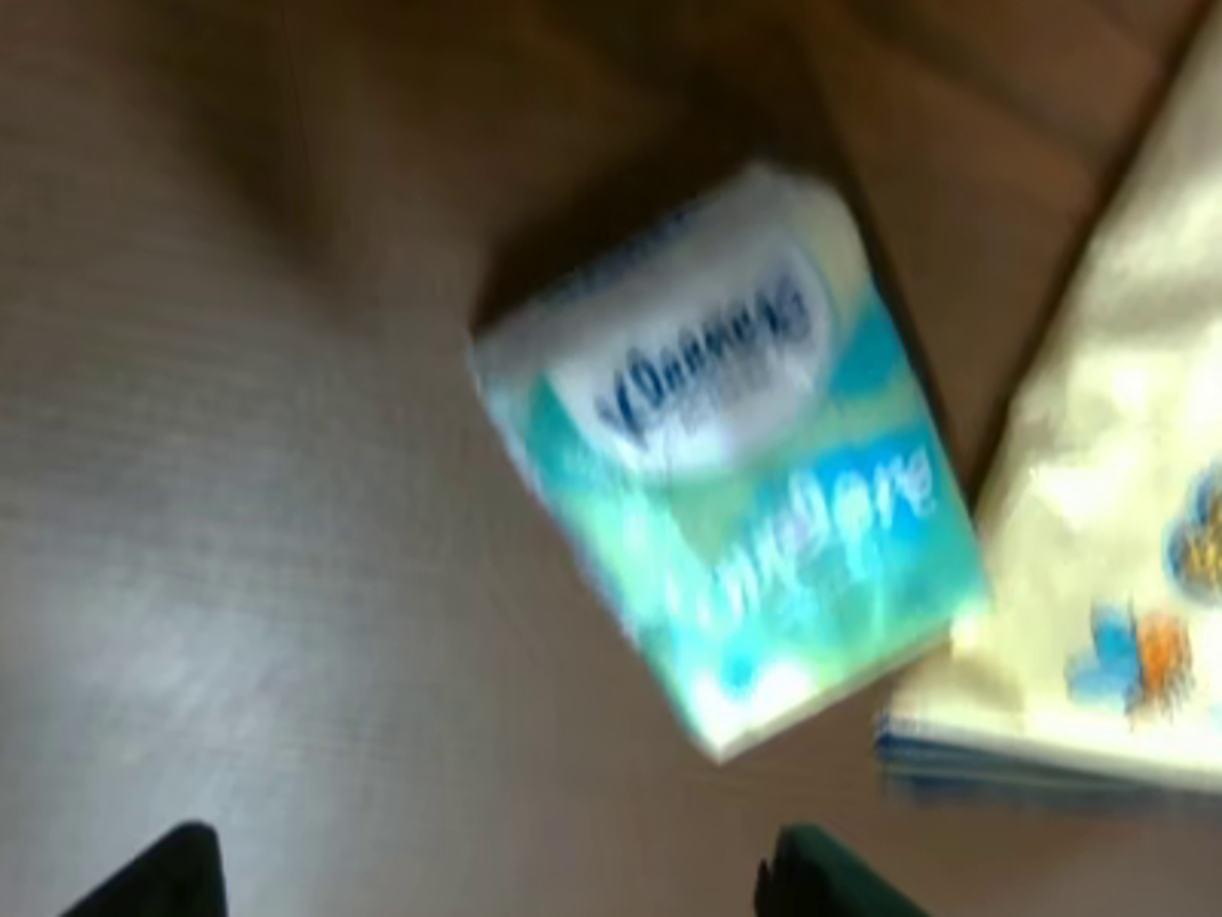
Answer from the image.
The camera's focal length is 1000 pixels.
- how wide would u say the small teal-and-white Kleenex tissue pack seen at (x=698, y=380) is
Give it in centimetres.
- 5.0 centimetres
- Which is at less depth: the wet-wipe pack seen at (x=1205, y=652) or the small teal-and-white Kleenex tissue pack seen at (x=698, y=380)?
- The small teal-and-white Kleenex tissue pack
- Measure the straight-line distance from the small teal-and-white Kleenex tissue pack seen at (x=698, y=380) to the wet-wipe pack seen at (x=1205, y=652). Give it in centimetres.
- 10.2 centimetres
